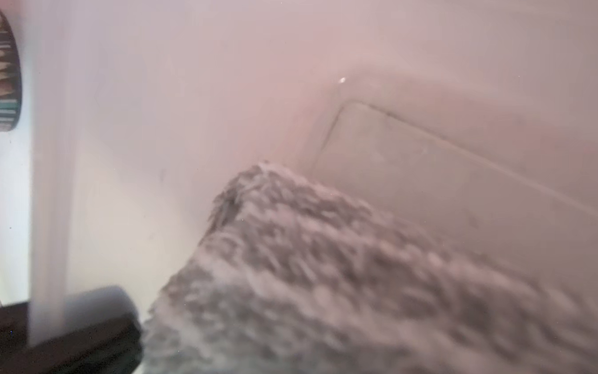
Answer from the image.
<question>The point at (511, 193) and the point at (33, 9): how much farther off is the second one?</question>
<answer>10.7 centimetres</answer>
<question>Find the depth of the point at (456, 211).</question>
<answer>7.4 centimetres</answer>
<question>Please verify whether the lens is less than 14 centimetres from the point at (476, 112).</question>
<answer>yes</answer>
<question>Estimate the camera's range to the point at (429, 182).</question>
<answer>7.5 centimetres</answer>
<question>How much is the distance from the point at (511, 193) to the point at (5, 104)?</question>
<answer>29.9 centimetres</answer>
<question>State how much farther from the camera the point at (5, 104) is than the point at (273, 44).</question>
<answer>11.2 centimetres</answer>
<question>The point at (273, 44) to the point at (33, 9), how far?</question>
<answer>19.3 centimetres</answer>
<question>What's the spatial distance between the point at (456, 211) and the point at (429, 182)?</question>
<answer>0.9 centimetres</answer>
